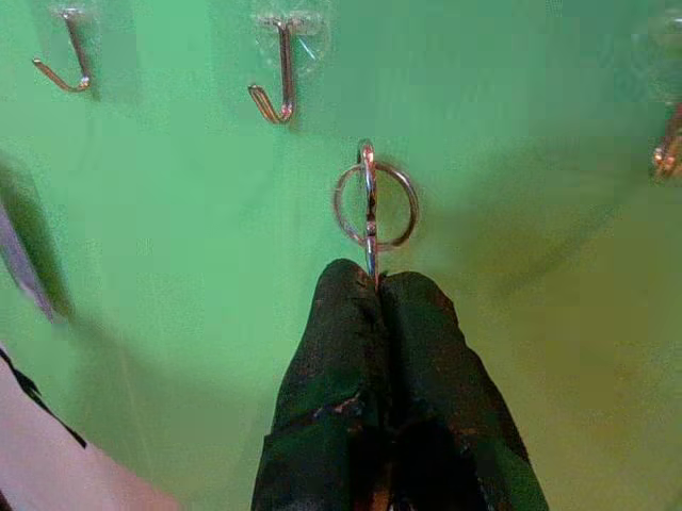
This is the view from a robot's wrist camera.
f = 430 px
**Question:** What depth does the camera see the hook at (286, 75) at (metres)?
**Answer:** Around 0.113 metres.

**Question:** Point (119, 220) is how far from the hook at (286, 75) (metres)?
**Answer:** Around 0.109 metres.

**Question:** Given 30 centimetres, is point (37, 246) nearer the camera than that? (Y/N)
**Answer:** Y.

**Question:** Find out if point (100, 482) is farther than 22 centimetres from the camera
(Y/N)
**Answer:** Y.

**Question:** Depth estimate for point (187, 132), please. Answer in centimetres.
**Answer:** Around 14.1 centimetres.

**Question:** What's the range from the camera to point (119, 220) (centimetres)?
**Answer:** Around 18.1 centimetres.

